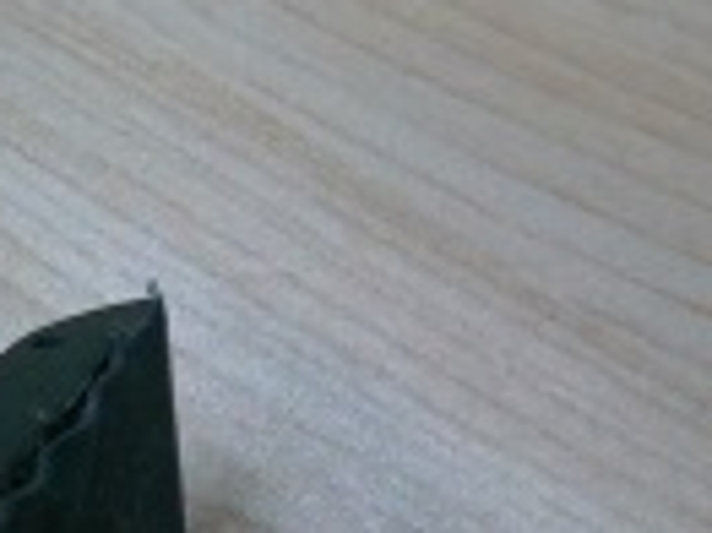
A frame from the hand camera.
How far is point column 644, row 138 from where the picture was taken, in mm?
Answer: 121 mm
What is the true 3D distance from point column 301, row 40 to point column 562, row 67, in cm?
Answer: 2.9 cm
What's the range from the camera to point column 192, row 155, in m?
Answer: 0.127 m
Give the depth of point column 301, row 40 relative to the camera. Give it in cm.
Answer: 13.3 cm
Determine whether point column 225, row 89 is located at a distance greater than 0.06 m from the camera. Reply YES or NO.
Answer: YES
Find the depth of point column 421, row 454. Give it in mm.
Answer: 106 mm
